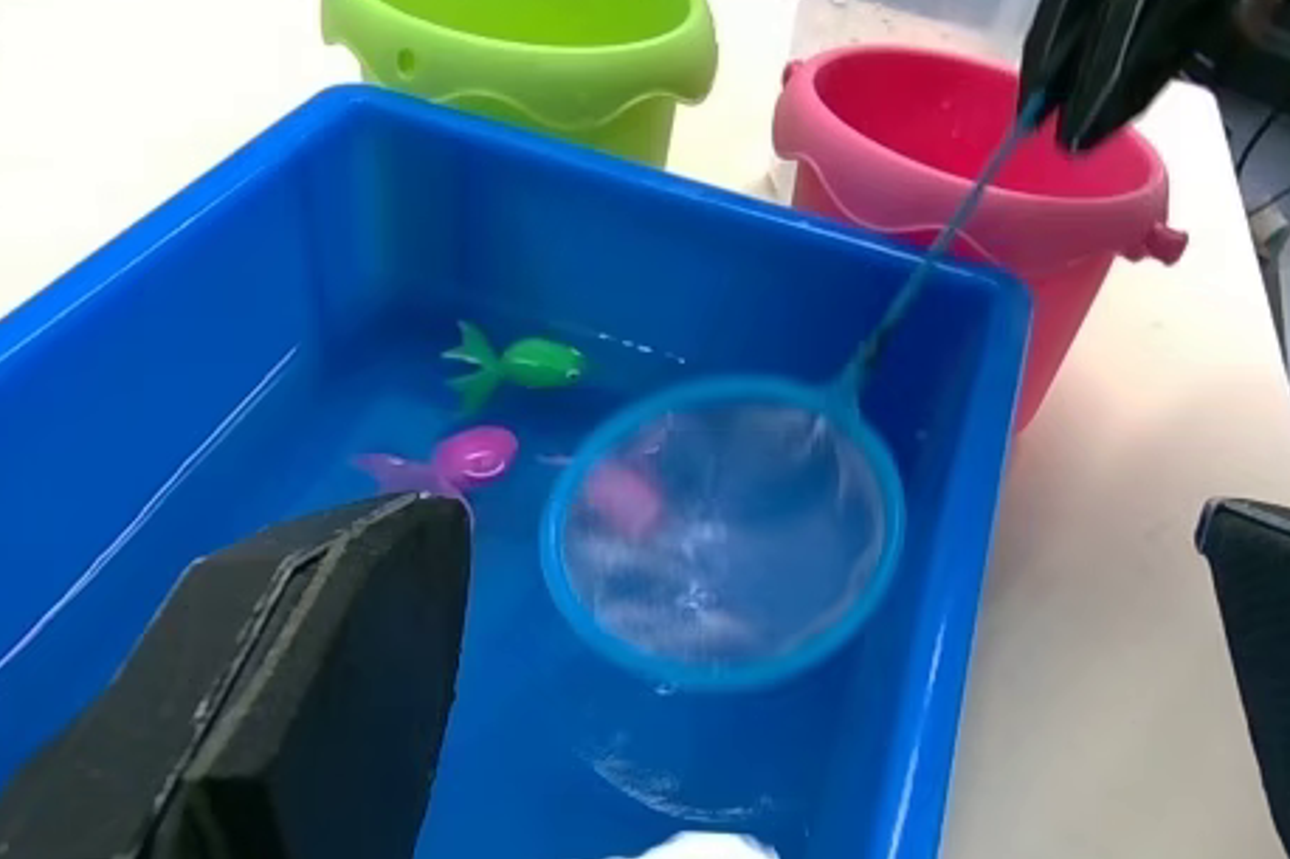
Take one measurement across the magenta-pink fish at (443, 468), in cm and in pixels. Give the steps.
Actual size ≈ 3.2 cm
Edges: (381, 483), (515, 451)
Size in pixels = √((515 - 381)² + (483 - 451)²) = 138 px
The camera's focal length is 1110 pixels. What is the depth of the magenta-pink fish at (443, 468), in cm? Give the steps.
Distance from the camera = focal length × actual size / size in pixels = 1110 × 3.2 / 138 = 25.7 cm
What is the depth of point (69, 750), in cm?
5.6
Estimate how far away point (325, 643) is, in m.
0.064
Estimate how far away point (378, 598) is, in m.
0.072
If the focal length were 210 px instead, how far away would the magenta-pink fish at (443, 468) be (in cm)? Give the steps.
Distance from the camera = focal length × actual size / size in pixels = 210 × 3.2 / 138 = 4.9 cm
